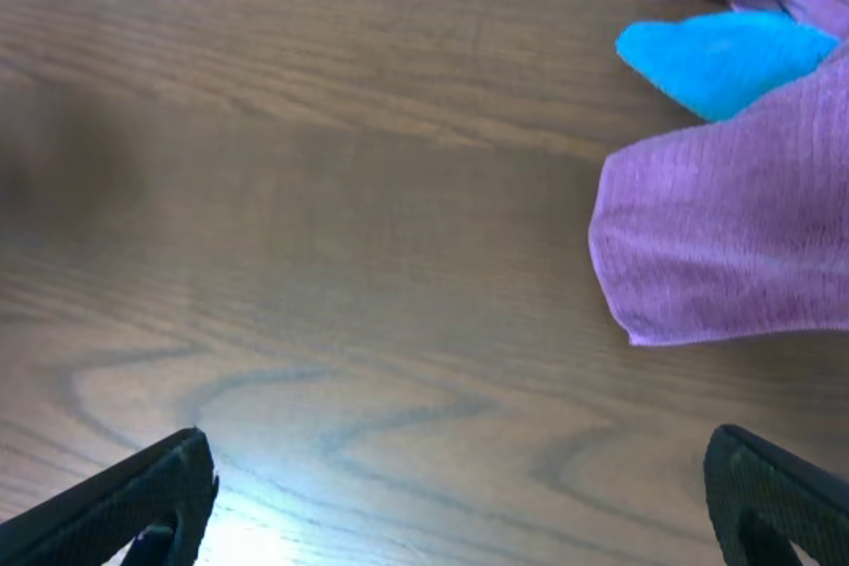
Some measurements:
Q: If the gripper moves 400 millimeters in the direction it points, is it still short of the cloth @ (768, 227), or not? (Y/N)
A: N
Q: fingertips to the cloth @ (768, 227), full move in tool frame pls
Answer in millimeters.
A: 179 right; 21 down; 204 forward
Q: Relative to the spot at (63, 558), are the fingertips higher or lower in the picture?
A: higher
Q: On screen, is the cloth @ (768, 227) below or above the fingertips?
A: above
